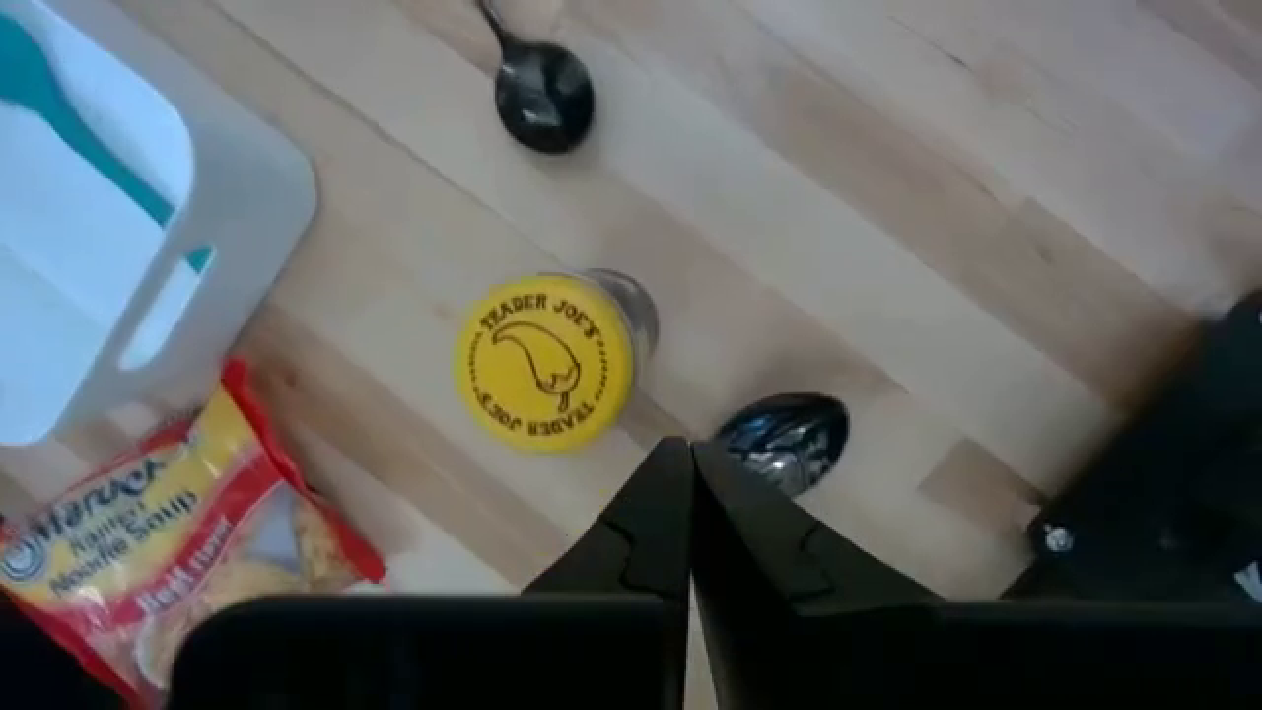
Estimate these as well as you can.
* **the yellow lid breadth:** 4.7 centimetres
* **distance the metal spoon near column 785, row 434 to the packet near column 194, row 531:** 24.9 centimetres
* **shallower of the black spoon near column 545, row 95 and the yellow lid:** the yellow lid
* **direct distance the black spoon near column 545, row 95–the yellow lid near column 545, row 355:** 12.4 centimetres
